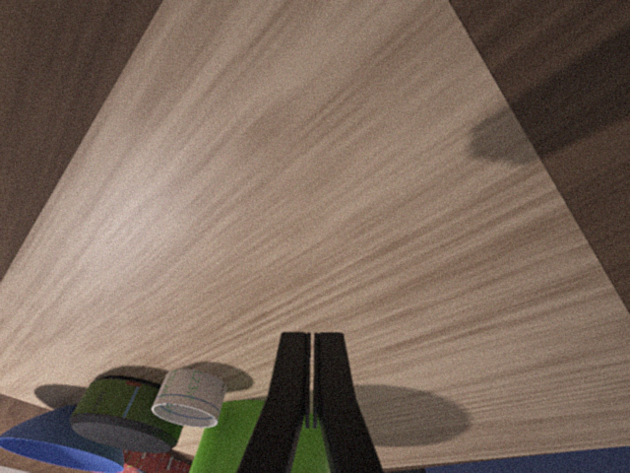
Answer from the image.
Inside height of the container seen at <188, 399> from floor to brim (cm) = 1.9
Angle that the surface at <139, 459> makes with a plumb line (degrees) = 0
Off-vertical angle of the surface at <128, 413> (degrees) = 0
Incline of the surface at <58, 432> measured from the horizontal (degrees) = 56
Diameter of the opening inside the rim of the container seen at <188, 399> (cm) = 4.6
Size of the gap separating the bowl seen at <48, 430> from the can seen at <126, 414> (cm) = 1.8
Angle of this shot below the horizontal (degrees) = 46
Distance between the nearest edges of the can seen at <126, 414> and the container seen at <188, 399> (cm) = 0.6
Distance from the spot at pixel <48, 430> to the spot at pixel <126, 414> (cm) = 11.4
